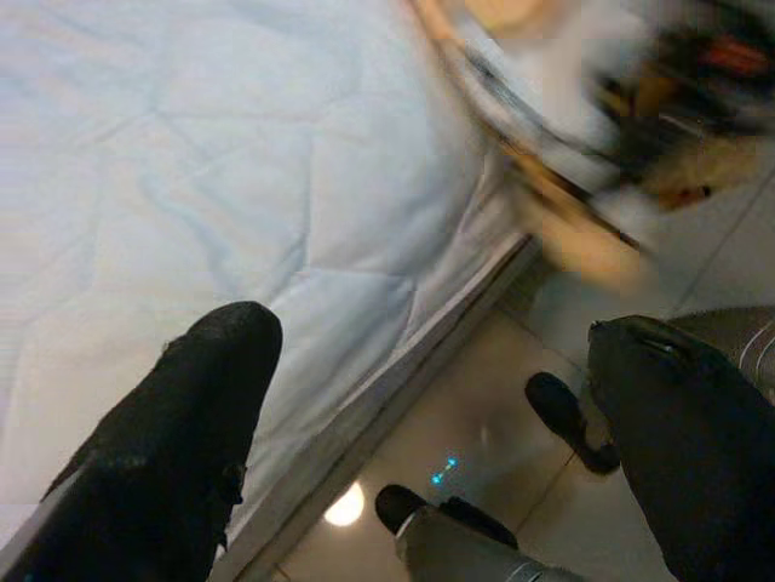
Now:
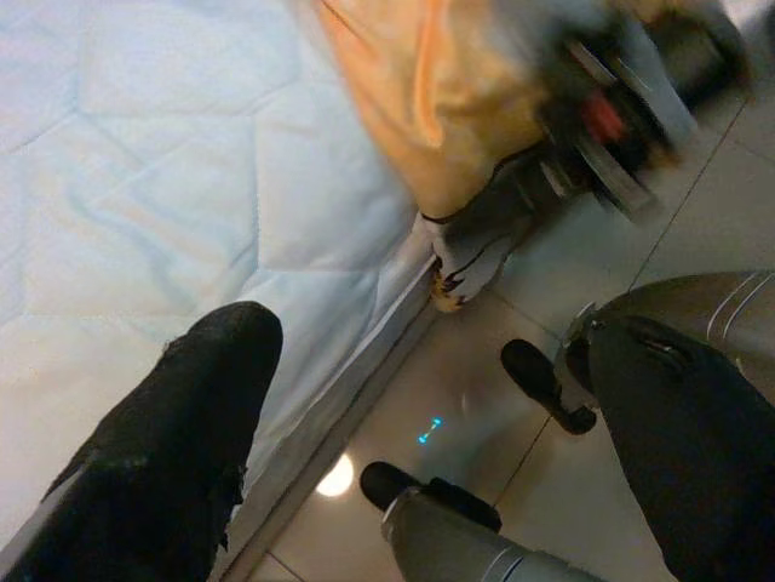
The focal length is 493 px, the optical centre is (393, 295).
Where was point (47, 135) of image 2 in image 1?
[127, 130]
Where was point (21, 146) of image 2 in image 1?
[103, 138]
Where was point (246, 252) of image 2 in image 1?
[296, 250]
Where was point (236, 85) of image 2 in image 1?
[301, 95]
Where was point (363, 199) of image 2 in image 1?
[410, 208]
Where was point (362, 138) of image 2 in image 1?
[413, 151]
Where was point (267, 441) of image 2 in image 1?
[296, 436]
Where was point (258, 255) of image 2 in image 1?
[306, 253]
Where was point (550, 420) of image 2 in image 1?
[573, 458]
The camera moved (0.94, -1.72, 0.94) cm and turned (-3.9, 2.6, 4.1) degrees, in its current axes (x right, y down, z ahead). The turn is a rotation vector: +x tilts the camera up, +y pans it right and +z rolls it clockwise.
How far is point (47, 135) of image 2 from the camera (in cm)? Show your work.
In image 1: (127, 130)
Lens distortion: small
With the camera's turn undone = (127, 130) rotated by (3.9, -2.6, -4.1) degrees = (77, 108)
Parallax in x = 77 - 47 = 30 px
Pixels from centre = 77 - 393 = -316 px
Depth = (focal length × move right - pixels from centre × move ahead) / parallax = (493 × 0.94 - (-316) × 0.94) / 30 = (463.42 - (-297.04)) / 30 = 760.46 / 30 = 25.3 cm
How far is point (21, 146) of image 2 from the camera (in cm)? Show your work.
In image 1: (103, 138)
Lens distortion: small
With the camera's turn undone = (103, 138) rotated by (3.9, -2.6, -4.1) degrees = (52, 118)
Parallax in x = 52 - 21 = 31 px
Pixels from centre = 52 - 393 = -341 px
Depth = (focal length × move right - pixels from centre × move ahead) / parallax = (493 × 0.94 - (-341) × 0.94) / 31 = (463.42 - (-320.54)) / 31 = 783.96 / 31 = 25.3 cm
